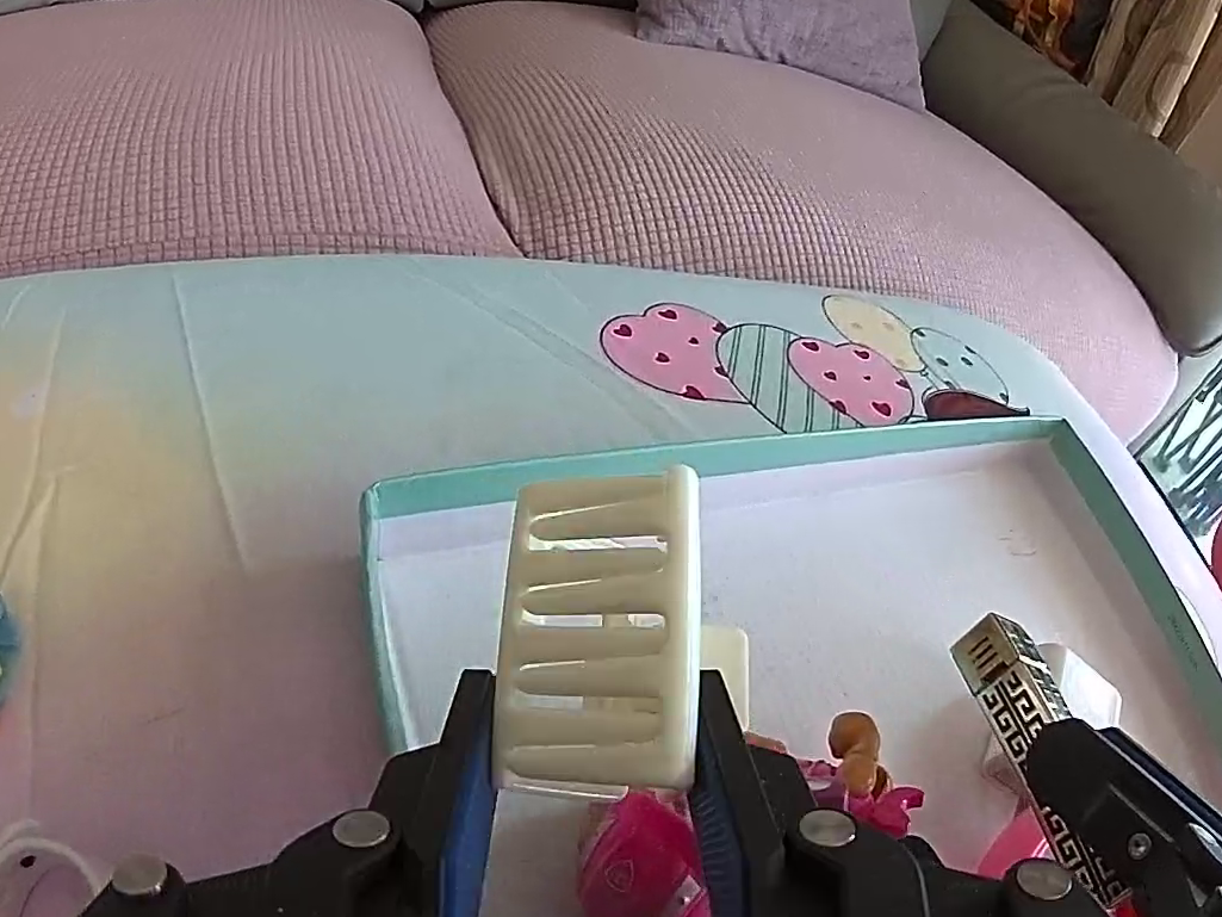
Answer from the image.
### Let's figure out how wide the cream slotted clip is. Roughly is fine.
~30 mm.

### How long does the cream slotted clip measure from end to end? Roughly is fine.
~48 mm.

### Need depth of the cream slotted clip from the camera. Roughly is fine.
~101 mm.

